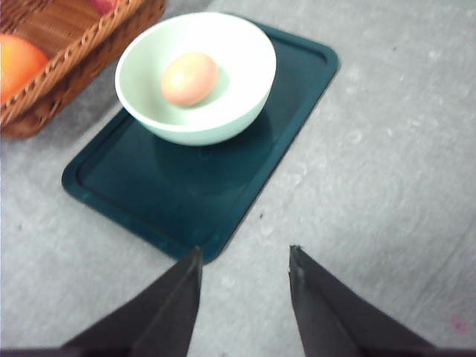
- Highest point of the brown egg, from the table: 1.8 inches.
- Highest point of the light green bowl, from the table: 2.5 inches.
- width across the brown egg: 2.2 inches.
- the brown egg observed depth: 11.8 inches.
